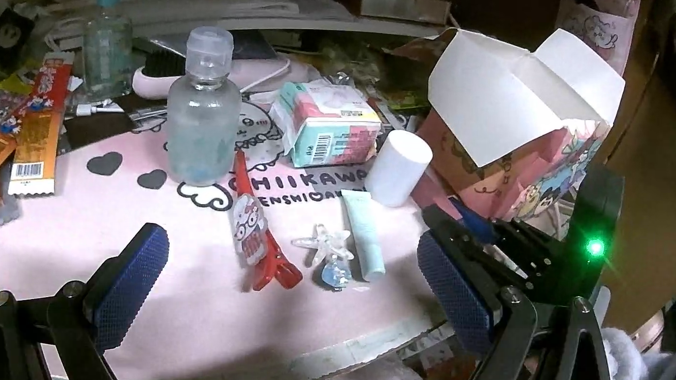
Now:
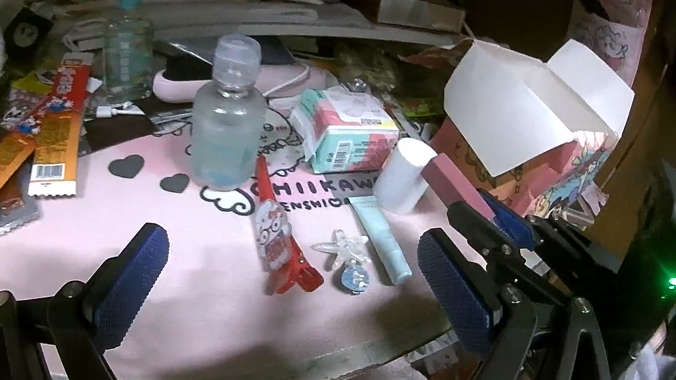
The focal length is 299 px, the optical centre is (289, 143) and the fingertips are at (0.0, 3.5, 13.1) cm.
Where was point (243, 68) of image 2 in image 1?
[216, 59]
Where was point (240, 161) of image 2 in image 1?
[217, 155]
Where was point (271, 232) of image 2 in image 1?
[248, 227]
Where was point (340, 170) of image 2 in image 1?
[321, 163]
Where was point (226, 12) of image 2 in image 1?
[206, 8]
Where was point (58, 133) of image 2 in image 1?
[38, 131]
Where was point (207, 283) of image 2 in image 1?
[184, 280]
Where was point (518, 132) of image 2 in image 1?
[505, 121]
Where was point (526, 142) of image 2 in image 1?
[513, 131]
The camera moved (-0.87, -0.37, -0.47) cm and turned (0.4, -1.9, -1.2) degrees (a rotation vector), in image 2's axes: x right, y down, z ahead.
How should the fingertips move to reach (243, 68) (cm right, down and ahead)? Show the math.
In image 1: (216, 59)
Lens distortion: too large to triangulate
Depth ~ 16.6 cm
Right of the camera = (x - centre x) * depth / focal length = (243 - 289) * 16.6 / 299 = -2.6 cm
Down from the camera = (y - centre y) * depth / focal length = (68 - 143) * 16.6 / 299 = -4.2 cm
From the fingertips = (right, down, depth) - fingertips = (-2.6, -4.2, 16.6) - (0.0, 3.5, 13.1) = (-2.6, -7.7, 3.5) cm
Between the fingers? no
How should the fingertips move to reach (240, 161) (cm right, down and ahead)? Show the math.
In image 1: (217, 155)
Lens distortion: too large to triangulate
Depth ~ 19.7 cm
Right of the camera = (x - centre x) * depth / focal length = (240 - 289) * 19.7 / 299 = -3.2 cm
Down from the camera = (y - centre y) * depth / focal length = (161 - 143) * 19.7 / 299 = 1.2 cm
From the fingertips = (right, down, depth) - fingertips = (-3.2, 1.2, 19.7) - (0.0, 3.5, 13.1) = (-3.2, -2.3, 6.6) cm
Between the fingers? no
